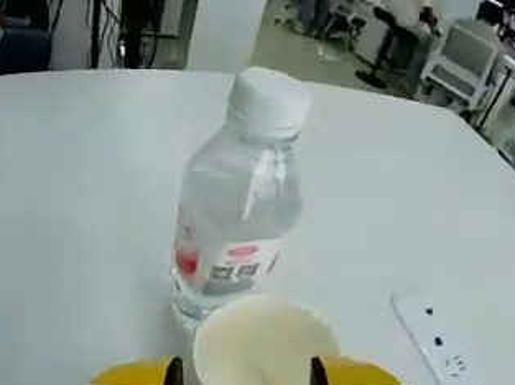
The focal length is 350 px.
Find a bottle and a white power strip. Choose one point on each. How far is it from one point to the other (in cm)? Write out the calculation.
Bottle: pixel (239, 193), depth: about 16.8 cm
White power strip: pixel (448, 352), depth: about 27.6 cm
Difference in the image plane: about 25.4 cm
Depth difference = 27.6 - 16.8 = 10.8 cm
Straight-line distance = sqrt(difference in the image plane^2 + depth difference^2) = sqrt(25.4^2 + 10.8^2) = 27.6 cm
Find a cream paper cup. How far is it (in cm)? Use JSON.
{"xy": [259, 344], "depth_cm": 17.2}
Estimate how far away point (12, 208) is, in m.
0.285
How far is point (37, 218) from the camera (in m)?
0.286
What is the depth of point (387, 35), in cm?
339.1
